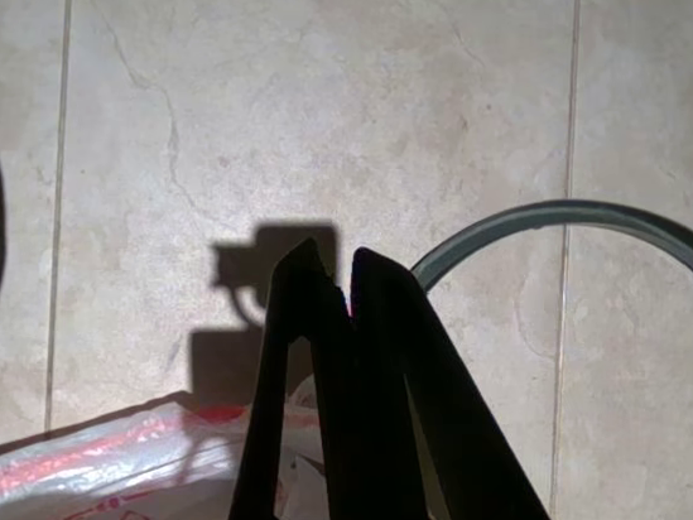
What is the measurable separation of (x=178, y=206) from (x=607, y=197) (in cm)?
25.6

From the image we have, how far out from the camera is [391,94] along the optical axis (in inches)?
19.40

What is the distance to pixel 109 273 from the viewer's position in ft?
1.555

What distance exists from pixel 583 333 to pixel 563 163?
10.2 cm

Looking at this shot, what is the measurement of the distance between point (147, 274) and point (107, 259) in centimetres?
2.5

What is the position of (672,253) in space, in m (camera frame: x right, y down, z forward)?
(0.193, -0.004, 0.502)

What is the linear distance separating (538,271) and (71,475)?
0.290 meters

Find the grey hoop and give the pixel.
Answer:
(582,216)

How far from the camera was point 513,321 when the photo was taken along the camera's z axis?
0.492 m

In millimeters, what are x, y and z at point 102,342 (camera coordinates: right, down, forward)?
(-145, 49, 472)

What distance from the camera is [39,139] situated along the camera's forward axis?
47.4cm

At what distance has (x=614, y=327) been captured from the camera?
1.632ft

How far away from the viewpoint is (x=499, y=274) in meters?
0.493

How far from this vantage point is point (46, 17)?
1.567 feet

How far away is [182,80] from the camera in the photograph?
0.483 meters
